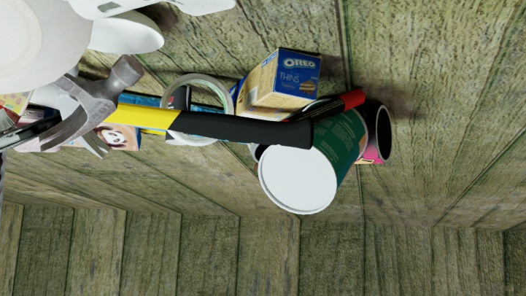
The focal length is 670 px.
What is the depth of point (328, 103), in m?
0.825
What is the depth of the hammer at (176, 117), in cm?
81.2
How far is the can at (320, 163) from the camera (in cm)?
86.6
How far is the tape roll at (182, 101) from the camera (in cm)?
85.9
